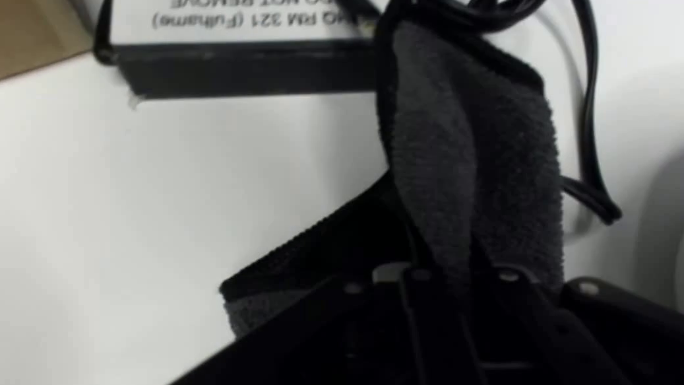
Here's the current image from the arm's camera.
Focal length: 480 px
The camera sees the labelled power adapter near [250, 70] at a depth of 18.6 cm.
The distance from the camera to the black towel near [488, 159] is 14.1 cm.
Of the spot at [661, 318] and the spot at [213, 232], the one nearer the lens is the spot at [661, 318].
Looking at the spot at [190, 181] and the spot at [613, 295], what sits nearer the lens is the spot at [613, 295].
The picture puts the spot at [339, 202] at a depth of 18.9 cm.
